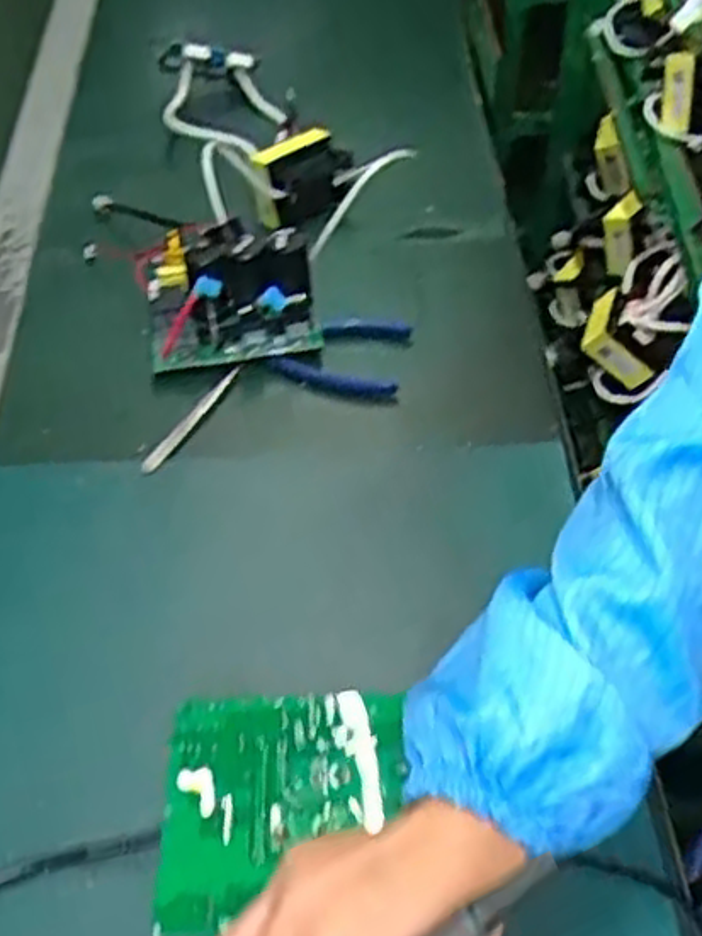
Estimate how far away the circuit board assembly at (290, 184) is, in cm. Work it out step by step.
Edges: (286, 108), (158, 374)
Real span: about 23.2 cm
Span in pixels = sqrt((286 - 158)^2 + (374 - 108)^2) = 295 px
Focal length: about 1050 px
Depth = focal length * real span / span in pixels = 1050 * 23.2 / 295 = 82.6 cm
